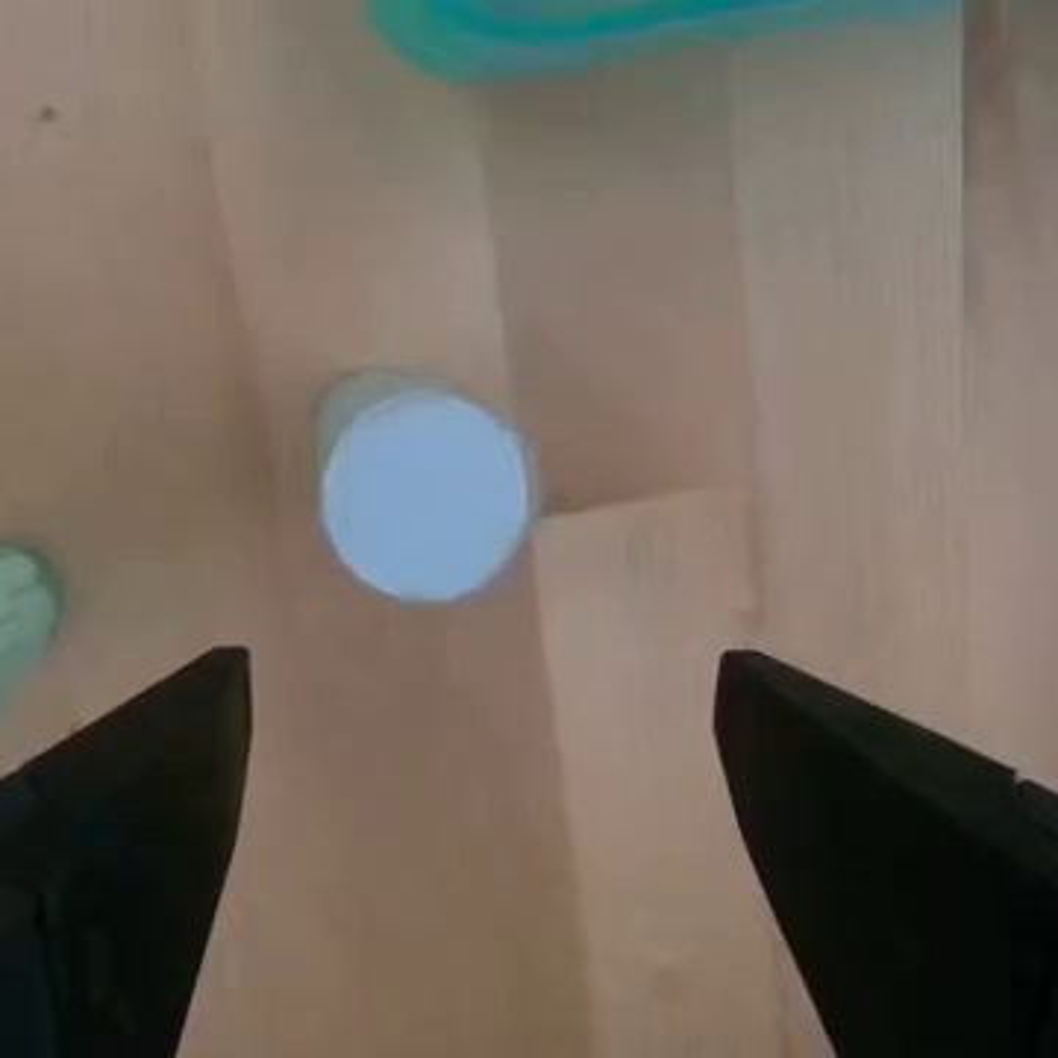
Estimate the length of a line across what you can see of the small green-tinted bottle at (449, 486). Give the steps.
True size ≈ 2.5 cm
Endpoints: (318, 486), (533, 486)
Apparent size = 533 - 318 = 215 px
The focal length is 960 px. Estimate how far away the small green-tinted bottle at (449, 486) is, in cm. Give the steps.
Distance = focal length × true size / apparent size = 960 × 2.5 / 215 = 11.2 cm
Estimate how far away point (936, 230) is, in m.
0.182
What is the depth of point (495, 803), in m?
0.202
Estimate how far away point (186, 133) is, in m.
0.158
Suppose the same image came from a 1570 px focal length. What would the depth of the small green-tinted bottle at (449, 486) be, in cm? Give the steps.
Distance = focal length × true size / apparent size = 1570 × 2.5 / 215 = 18.3 cm
